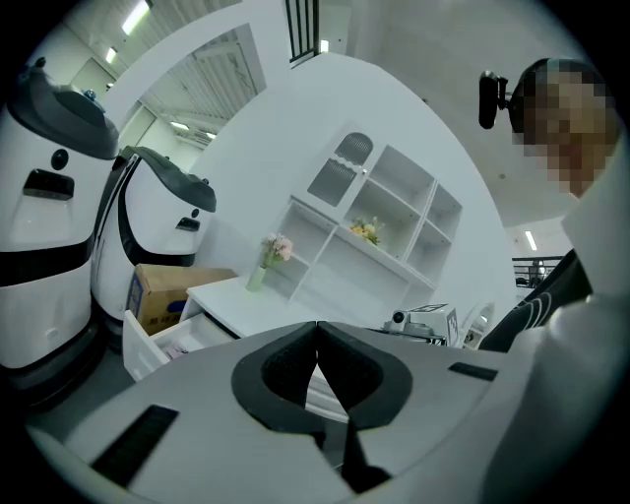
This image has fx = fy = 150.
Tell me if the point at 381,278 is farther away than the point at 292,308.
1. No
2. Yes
2
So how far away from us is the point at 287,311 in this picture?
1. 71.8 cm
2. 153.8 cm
1
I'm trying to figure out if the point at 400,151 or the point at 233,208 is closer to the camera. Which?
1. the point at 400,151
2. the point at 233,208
1
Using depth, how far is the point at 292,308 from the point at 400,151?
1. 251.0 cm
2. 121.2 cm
2
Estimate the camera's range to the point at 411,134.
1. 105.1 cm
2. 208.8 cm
1
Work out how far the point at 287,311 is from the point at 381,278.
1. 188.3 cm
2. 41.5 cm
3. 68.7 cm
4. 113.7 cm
3
